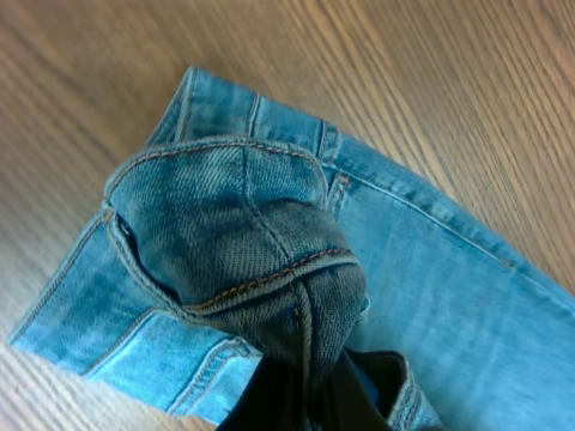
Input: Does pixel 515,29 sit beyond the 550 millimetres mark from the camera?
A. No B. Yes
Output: A
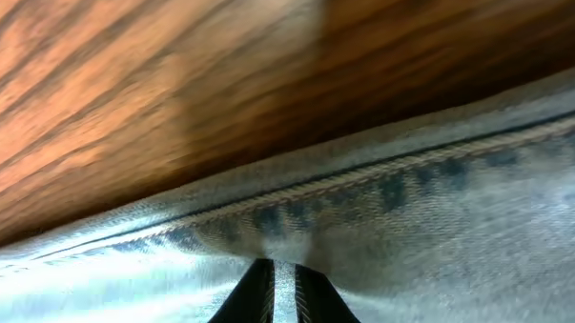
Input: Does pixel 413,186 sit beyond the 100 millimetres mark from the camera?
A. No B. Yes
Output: A
